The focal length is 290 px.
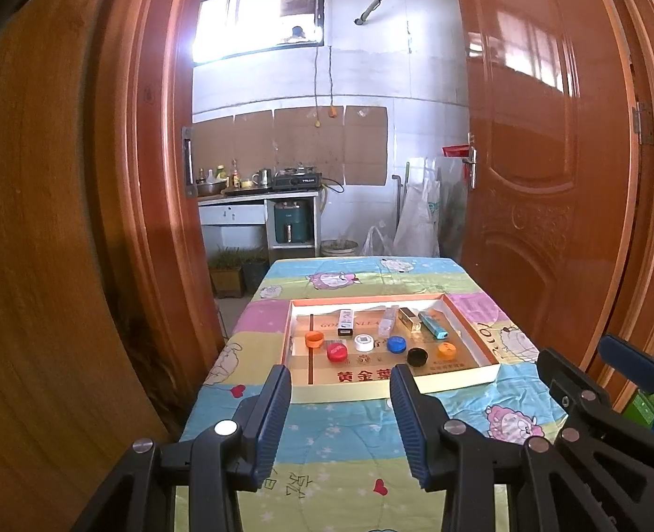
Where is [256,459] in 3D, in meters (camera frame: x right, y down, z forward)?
(-0.020, 0.052, 0.065)

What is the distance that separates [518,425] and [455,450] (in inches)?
12.23

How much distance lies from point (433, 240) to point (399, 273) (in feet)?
3.197

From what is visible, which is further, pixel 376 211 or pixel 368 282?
pixel 376 211

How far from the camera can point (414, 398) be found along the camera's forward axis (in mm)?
87

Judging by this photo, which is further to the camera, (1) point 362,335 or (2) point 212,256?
(2) point 212,256

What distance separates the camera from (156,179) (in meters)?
0.286

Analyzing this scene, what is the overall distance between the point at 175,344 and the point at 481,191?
1.160 metres

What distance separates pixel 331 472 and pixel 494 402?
0.226 m

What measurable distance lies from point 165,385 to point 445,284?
2.008ft

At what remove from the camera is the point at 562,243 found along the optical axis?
575mm

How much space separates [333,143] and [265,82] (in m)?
0.798

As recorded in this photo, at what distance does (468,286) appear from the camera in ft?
2.107

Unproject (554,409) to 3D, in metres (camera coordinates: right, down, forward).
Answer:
(0.306, 0.185, 0.263)

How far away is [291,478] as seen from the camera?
229 mm

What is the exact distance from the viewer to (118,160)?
0.770 feet

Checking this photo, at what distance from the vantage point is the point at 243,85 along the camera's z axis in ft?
6.551

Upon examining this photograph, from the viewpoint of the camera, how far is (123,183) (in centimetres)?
24.5

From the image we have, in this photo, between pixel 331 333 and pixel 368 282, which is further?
pixel 368 282

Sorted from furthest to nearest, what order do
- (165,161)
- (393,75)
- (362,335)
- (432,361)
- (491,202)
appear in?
(393,75) → (491,202) → (362,335) → (432,361) → (165,161)

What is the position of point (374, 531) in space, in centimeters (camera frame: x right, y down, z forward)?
(3.8, 22.9, 16.9)

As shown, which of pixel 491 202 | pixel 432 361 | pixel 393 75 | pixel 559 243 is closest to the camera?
pixel 432 361

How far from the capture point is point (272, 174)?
7.331 feet
